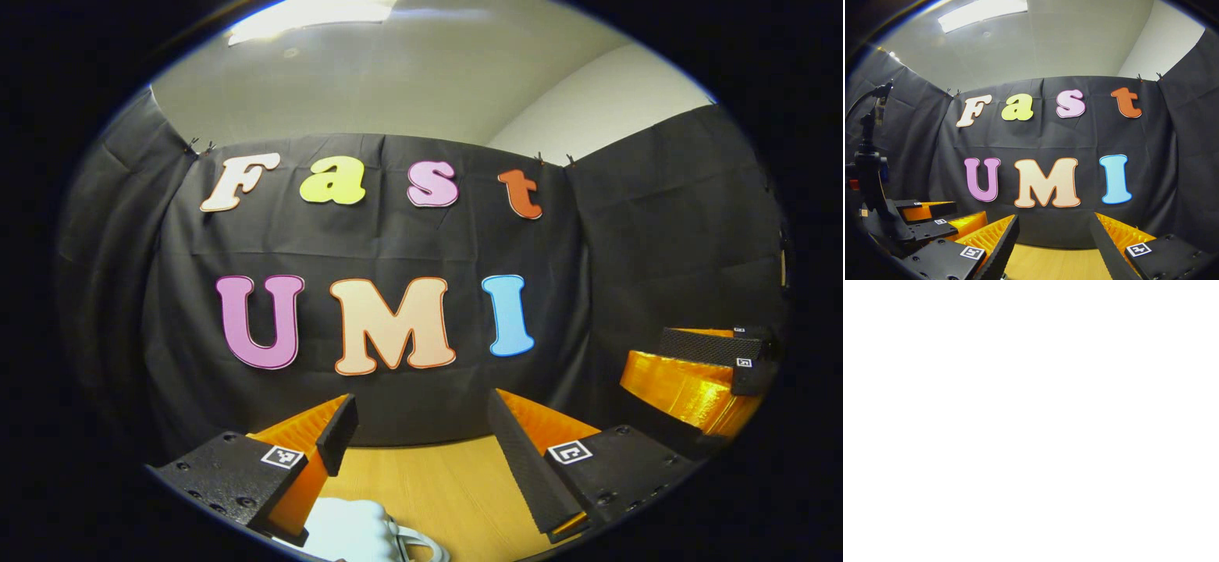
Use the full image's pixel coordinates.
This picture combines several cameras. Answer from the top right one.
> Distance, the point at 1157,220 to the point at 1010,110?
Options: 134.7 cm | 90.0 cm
134.7 cm
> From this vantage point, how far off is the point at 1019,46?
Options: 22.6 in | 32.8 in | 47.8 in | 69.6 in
69.6 in
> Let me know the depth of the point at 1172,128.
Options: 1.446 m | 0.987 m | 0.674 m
0.674 m
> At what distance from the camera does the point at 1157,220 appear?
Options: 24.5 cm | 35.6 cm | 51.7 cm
51.7 cm
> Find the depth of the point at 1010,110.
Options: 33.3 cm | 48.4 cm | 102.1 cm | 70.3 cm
102.1 cm
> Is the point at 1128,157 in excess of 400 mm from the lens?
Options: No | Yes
Yes
